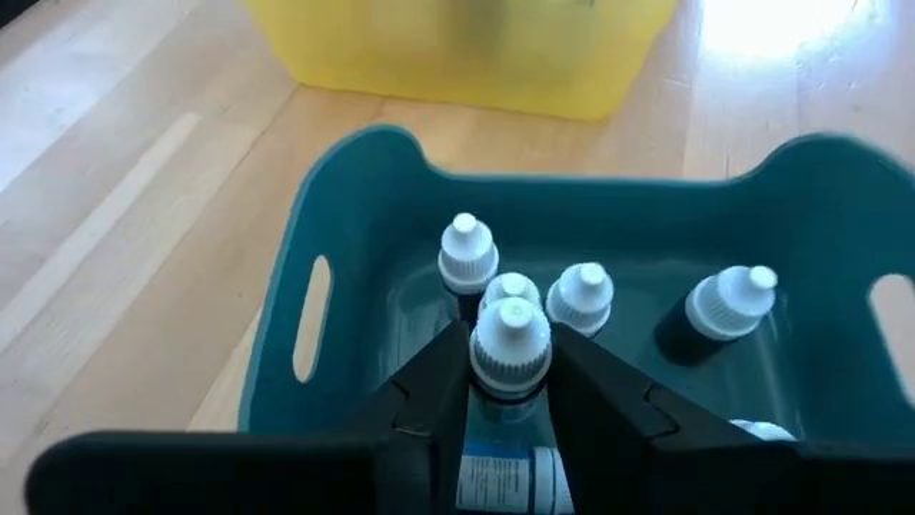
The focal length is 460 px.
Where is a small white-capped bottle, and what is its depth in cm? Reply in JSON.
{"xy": [511, 344], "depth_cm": 8.4}
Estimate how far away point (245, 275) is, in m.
0.178
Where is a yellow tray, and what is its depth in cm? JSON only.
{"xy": [472, 65], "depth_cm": 20.3}
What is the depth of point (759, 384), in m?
0.147
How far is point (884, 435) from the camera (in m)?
0.114
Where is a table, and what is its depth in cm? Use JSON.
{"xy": [116, 215], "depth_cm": 19.5}
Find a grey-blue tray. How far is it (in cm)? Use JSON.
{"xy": [336, 215], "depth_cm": 12.9}
